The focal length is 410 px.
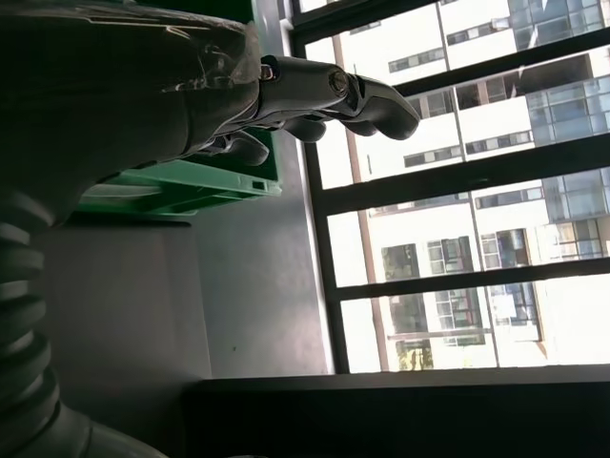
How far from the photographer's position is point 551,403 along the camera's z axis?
0.806ft

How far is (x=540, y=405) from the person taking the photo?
0.816ft

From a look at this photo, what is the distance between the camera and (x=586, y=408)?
23.8cm

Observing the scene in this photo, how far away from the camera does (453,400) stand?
0.272 metres

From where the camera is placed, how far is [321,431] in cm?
30.3

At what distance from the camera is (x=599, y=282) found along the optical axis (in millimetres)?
2014

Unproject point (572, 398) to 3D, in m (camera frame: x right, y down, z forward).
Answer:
(0.161, 0.102, 0.241)

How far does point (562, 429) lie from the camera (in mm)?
242

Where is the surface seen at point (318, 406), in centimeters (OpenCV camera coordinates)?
(1.0, 13.4, 30.7)

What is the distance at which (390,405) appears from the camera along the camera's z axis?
0.286m

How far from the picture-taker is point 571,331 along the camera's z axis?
2.052m
